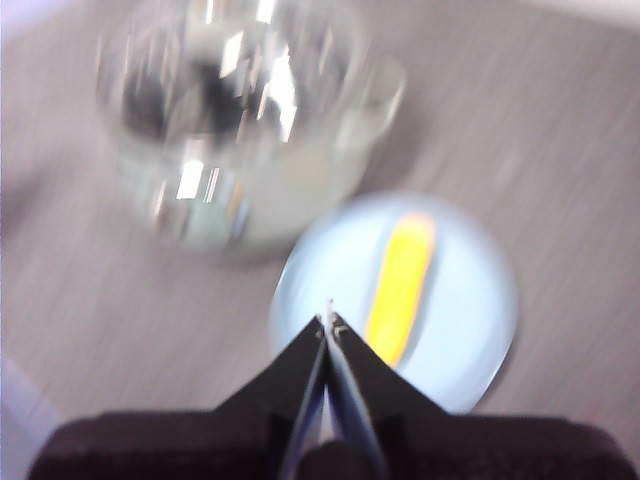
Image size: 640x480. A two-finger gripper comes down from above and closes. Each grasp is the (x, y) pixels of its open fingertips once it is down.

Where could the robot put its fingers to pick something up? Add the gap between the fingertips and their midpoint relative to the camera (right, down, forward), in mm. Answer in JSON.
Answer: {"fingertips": [[367, 289], [429, 305]], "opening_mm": 56, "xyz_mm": [62, 52, 402]}

